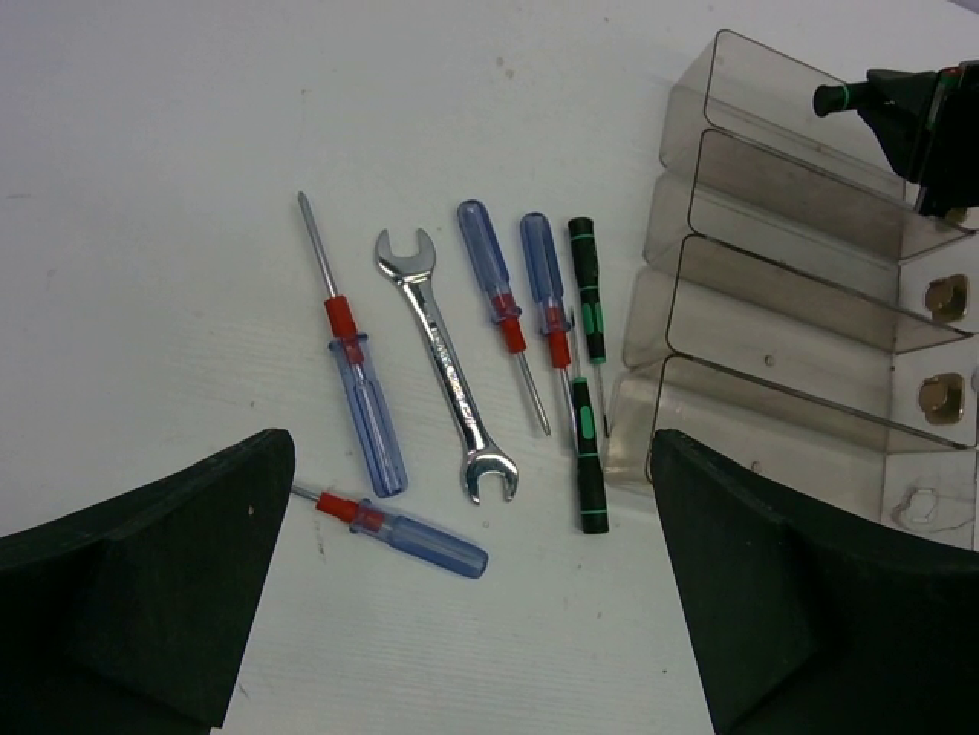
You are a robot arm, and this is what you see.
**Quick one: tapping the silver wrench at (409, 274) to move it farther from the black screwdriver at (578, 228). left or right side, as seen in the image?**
Right

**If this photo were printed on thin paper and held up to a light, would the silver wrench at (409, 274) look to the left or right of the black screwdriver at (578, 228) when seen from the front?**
Left

